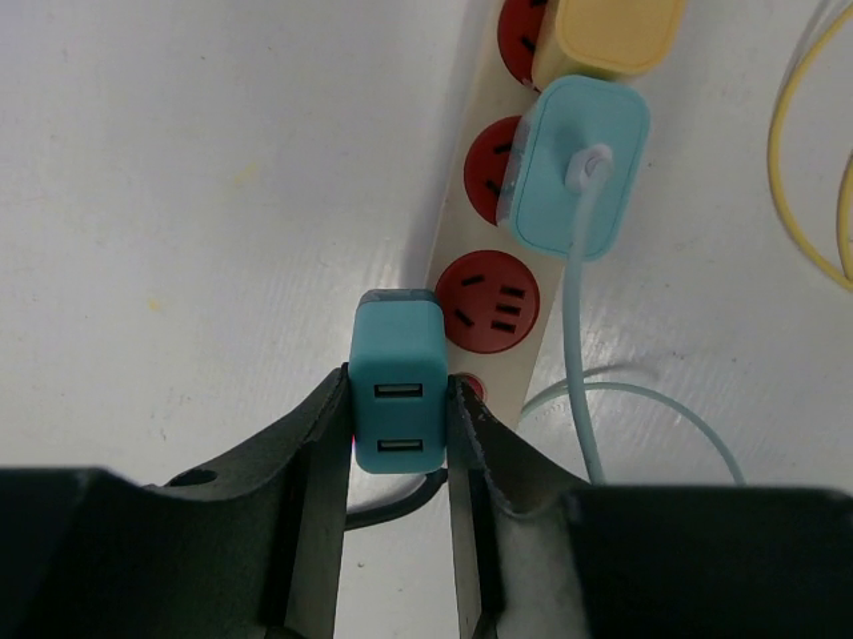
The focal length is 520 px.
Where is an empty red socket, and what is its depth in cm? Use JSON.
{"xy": [489, 301], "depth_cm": 18.4}
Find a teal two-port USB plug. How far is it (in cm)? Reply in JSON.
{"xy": [397, 344], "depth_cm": 13.9}
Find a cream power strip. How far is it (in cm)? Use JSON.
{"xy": [460, 201], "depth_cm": 17.8}
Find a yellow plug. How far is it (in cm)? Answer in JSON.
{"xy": [607, 33], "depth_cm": 11.9}
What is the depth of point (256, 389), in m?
0.232
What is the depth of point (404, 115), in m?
0.201
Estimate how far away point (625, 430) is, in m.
0.221
